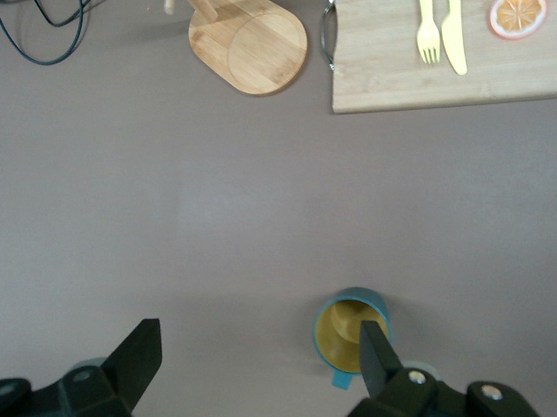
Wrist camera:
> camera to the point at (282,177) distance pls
49.4 cm.
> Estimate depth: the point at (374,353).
12.3 cm.
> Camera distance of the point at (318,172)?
47.8 cm.
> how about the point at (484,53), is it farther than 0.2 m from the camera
Yes.
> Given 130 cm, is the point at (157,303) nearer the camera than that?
Yes.
